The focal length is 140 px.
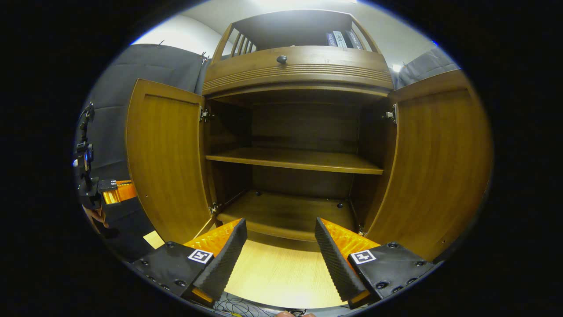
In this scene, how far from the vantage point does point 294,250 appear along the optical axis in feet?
1.467

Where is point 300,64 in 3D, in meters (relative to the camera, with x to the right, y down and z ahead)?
(0.045, -0.280, 0.274)

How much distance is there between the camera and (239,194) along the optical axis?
2.222 feet

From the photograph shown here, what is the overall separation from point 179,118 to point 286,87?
30.1 cm

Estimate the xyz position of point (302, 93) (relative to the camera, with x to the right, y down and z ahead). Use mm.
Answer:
(61, -232, 374)

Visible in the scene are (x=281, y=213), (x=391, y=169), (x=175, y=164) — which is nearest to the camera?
(x=391, y=169)

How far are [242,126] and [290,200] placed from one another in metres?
0.472

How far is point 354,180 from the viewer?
60.9cm

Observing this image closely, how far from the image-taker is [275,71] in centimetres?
29.4

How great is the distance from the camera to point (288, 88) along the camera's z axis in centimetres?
30.6

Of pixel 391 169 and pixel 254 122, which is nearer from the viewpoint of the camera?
pixel 391 169

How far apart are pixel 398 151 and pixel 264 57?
0.434 m

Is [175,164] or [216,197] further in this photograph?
[216,197]

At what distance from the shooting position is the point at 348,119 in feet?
1.908

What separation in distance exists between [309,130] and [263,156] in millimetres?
317

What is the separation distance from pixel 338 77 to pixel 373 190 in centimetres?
36.0

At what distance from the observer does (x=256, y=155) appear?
455mm

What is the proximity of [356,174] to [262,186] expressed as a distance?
0.508 m

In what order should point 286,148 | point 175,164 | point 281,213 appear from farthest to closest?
point 286,148 > point 281,213 > point 175,164

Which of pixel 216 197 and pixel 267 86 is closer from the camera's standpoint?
pixel 267 86

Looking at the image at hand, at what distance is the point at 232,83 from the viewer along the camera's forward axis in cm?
32.8

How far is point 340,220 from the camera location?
49.7cm

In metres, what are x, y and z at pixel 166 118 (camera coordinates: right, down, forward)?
(-0.293, -0.124, 0.249)
